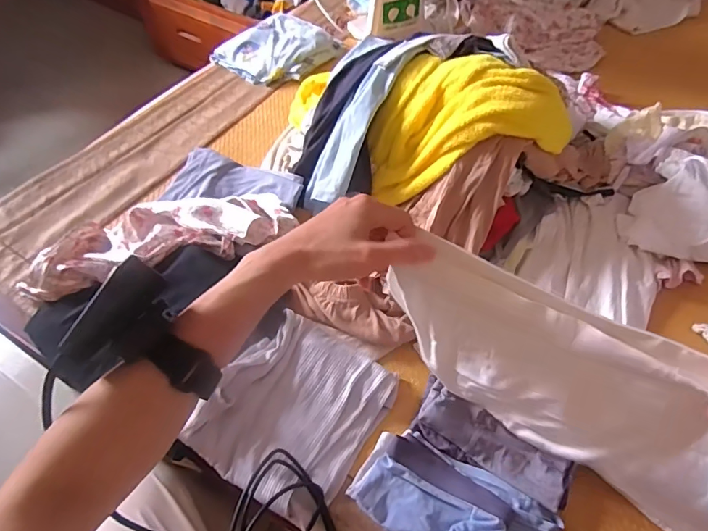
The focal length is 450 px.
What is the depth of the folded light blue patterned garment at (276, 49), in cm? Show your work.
Opposite edges: (210, 60), (342, 49)
Real span ~ 30.9 cm
Apparent span = sqrt((342 - 210)**2 + (60 - 49)**2) = 132 px
Distance = focal length * real span / apparent span = 450 * 30.9 / 132 = 105.3 cm
